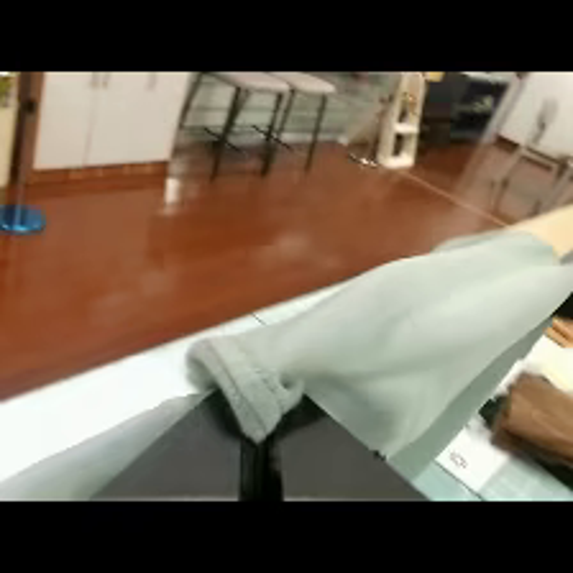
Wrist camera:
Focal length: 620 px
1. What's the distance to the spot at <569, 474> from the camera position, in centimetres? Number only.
110.3
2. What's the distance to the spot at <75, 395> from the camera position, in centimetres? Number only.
92.5
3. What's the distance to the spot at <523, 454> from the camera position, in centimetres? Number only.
111.3
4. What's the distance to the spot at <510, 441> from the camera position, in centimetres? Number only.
113.1
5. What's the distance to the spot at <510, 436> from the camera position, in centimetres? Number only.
113.5
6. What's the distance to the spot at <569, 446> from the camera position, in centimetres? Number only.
109.0
